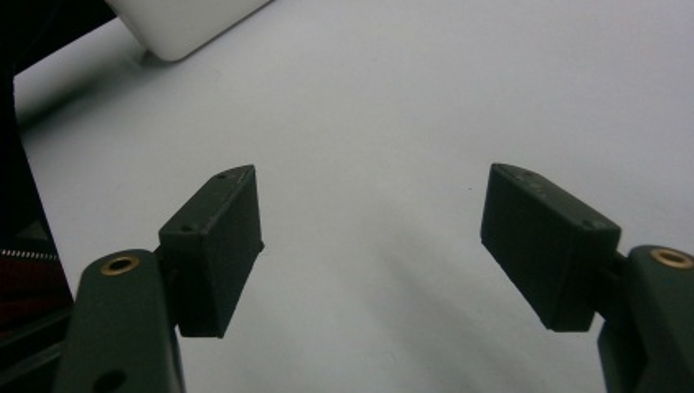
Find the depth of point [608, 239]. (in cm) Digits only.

7

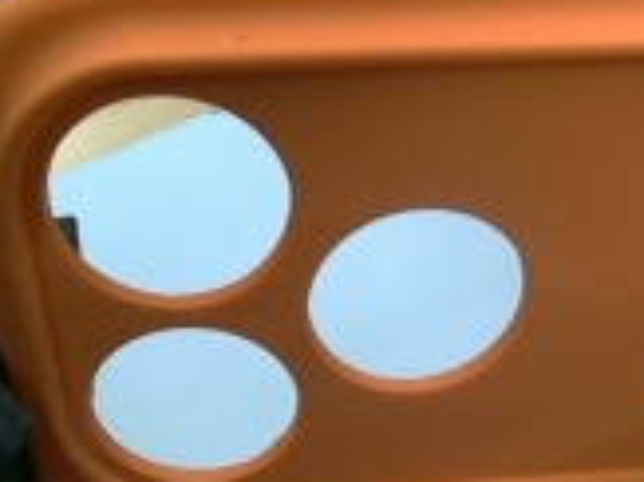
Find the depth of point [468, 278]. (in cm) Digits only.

40

